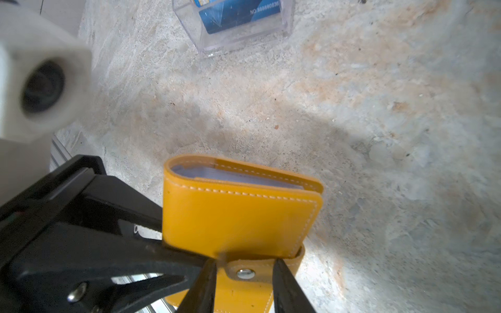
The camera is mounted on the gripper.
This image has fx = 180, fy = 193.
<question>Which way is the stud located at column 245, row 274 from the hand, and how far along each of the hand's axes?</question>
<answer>0.4 cm right, 0.2 cm down and 0.1 cm back.</answer>
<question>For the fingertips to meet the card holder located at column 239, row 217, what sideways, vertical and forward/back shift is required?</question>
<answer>About 0.0 cm left, 3.3 cm up and 0.1 cm forward.</answer>
